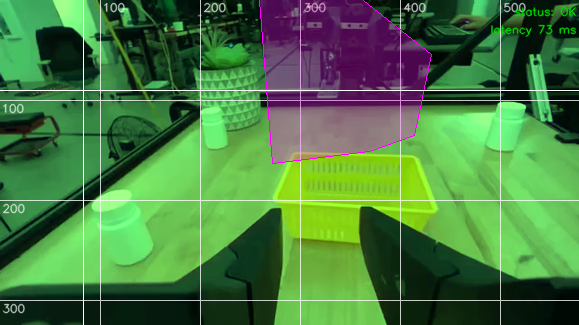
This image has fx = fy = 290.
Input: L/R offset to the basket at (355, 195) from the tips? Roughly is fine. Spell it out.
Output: seven centimetres right
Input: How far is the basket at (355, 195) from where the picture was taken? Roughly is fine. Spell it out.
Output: thirty-seven centimetres
